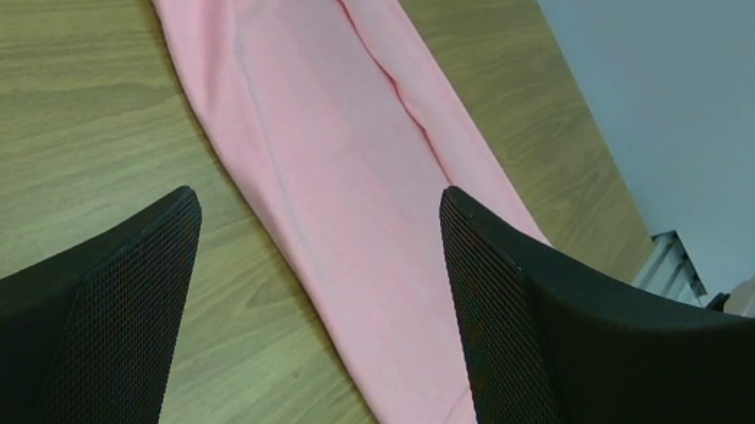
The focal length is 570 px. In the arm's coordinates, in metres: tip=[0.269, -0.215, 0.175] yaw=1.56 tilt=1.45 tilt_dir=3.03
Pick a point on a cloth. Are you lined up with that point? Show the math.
Cloth: at (341, 130)
Where the gripper would land if it went straight down: (97, 304)
Gap right in the image ≈ 0.145 m
Gap up in the image ≈ 0.147 m
Image right, in the arm's axes = (cos(yaw), sin(yaw)) = (cos(1.56), sin(1.56)) = (0.011, 1.000)
Image up, in the arm's axes = (-sin(yaw), cos(yaw)) = (-1.000, 0.011)
Move = gap right · image right + gap up · image up = 0.145 · (0.011, 1.000) + 0.147 · (-1.000, 0.011) = (-0.145, 0.147) m
Goal = tip + move = (0.269, -0.215) + (-0.145, 0.147) = (0.124, -0.068) m
Length of the move = √((-0.145)² + 0.147²) = 0.206 m
Lined up (within 0.02 m)? 0.206 ≥ 0.02, so no
